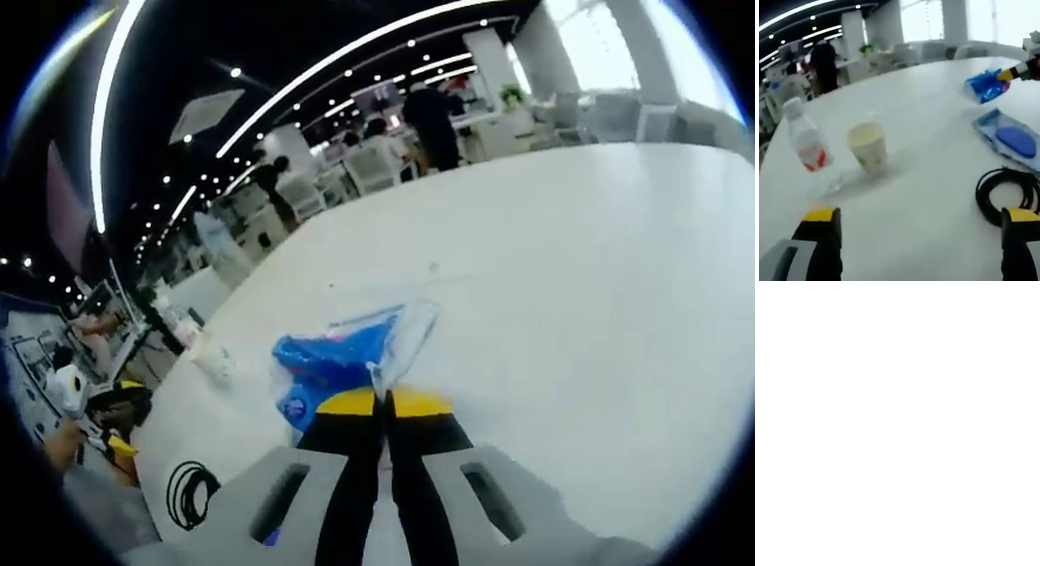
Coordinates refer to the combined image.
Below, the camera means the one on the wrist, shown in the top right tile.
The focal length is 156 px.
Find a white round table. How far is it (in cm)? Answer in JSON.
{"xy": [922, 110], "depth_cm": 45.9}
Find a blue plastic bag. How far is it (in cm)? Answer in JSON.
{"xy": [984, 86], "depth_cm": 34.9}
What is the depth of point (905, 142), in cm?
34.2
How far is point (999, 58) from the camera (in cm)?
141.1
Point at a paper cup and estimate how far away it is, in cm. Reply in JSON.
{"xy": [868, 147], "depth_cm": 22.6}
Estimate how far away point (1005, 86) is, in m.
0.349
